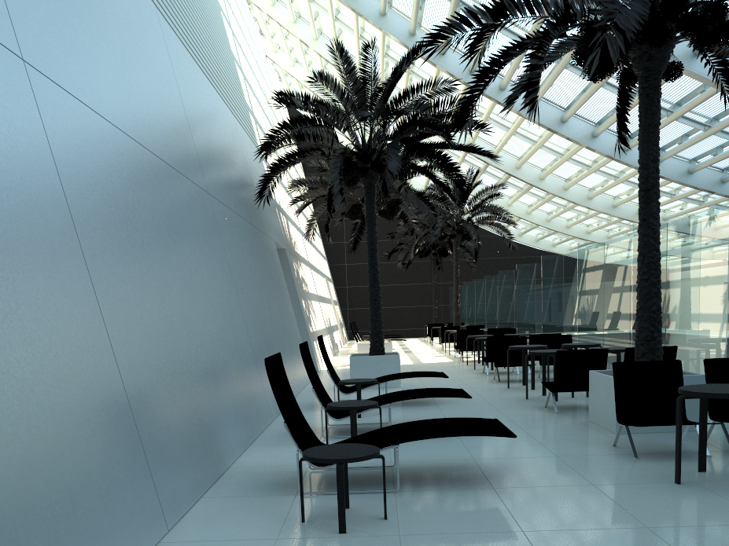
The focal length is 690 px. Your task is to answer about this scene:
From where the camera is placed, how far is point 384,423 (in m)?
8.93

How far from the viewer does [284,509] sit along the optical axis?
5.06 metres

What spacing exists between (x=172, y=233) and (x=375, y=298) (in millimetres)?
7199

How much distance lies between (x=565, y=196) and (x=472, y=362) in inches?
386

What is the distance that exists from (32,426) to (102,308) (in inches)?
58.9

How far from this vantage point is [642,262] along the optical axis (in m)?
8.29

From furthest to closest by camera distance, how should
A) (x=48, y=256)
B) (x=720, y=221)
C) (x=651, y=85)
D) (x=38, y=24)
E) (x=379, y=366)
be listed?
(x=379, y=366), (x=720, y=221), (x=651, y=85), (x=38, y=24), (x=48, y=256)

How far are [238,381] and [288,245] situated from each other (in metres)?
11.0

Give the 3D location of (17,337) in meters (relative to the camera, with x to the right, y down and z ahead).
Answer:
(-1.77, 0.33, 3.49)

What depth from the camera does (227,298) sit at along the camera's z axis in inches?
354

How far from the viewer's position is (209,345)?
24.0ft

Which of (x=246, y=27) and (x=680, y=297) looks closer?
(x=680, y=297)

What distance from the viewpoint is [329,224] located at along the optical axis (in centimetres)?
2125

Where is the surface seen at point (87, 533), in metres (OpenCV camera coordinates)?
(-1.49, 1.38, 3.49)

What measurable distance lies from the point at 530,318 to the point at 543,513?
1469 cm

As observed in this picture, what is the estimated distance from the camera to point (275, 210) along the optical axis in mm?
18228

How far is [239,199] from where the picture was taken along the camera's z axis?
12.5 meters

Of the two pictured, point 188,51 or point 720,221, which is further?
point 188,51

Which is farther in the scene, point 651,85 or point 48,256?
point 651,85

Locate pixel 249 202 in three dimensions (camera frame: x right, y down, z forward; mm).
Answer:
(-2221, -1333, 13719)

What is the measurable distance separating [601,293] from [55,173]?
1096 cm

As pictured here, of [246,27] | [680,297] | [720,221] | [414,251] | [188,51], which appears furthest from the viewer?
[414,251]

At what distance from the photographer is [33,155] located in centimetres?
444
